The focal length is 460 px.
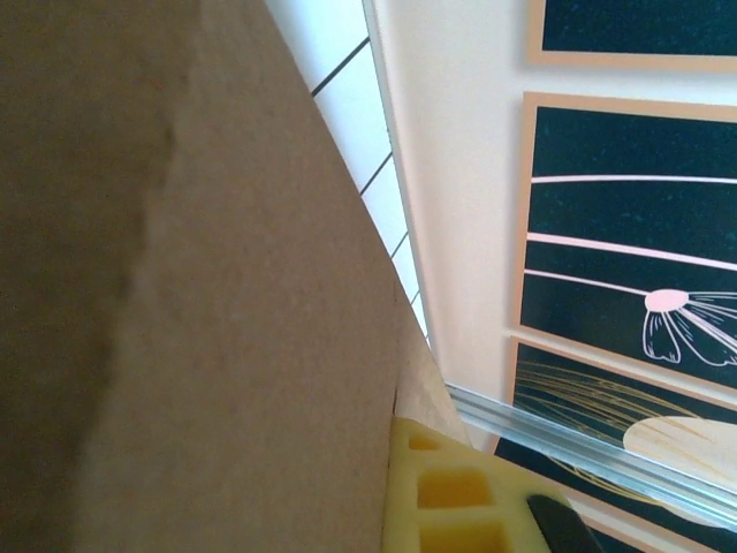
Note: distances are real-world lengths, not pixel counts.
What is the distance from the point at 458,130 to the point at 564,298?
0.230 meters

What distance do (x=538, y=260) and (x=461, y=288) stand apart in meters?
0.121

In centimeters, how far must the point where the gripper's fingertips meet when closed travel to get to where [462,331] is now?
57.9

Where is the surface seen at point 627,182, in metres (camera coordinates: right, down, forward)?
(0.208, -0.077, 0.361)

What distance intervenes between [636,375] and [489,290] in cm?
20.2

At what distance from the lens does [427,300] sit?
0.612 meters

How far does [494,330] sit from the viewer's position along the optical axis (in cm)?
61.5

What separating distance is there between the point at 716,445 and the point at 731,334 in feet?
0.767

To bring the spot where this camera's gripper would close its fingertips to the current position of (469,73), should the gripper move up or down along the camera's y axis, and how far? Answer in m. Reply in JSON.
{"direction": "up", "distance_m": 0.194}

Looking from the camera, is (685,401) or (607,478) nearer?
(685,401)

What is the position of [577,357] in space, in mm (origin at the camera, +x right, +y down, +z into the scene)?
(268, 100, 575)

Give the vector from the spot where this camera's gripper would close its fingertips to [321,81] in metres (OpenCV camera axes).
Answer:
(-0.030, -0.163, 0.201)

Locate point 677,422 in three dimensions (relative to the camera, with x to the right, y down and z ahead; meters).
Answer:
(0.397, 0.183, 0.575)

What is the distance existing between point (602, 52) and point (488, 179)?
0.143 meters

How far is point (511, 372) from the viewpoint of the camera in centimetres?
68.3

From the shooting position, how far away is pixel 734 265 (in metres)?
0.370

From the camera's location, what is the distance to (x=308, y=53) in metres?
0.277

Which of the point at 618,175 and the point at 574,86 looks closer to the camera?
the point at 574,86

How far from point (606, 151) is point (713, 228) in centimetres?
10.6

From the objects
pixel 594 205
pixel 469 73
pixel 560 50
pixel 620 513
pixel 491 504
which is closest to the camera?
pixel 491 504

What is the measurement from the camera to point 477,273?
536 millimetres

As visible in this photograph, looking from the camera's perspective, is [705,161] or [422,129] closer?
[705,161]

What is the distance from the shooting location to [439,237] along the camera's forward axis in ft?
1.688

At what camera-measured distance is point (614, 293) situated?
0.459 metres

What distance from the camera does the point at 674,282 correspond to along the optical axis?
1.354 feet

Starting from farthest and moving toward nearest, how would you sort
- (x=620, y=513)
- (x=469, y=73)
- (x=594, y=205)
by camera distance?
(x=620, y=513), (x=594, y=205), (x=469, y=73)

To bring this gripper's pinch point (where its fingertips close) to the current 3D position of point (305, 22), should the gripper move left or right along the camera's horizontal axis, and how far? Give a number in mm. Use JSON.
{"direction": "left", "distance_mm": 37}
